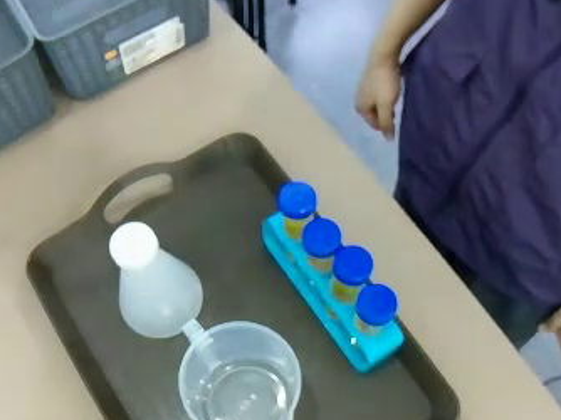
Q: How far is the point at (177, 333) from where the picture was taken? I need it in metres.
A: Around 0.578 m
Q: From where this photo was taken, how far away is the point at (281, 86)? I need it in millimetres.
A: Around 741 mm
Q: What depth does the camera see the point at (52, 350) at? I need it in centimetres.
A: Around 58.4 cm
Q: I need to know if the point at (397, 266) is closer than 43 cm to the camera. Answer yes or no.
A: No
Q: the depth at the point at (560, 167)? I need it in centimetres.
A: Around 56.5 cm
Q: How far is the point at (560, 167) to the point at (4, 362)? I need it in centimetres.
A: Around 60.1 cm
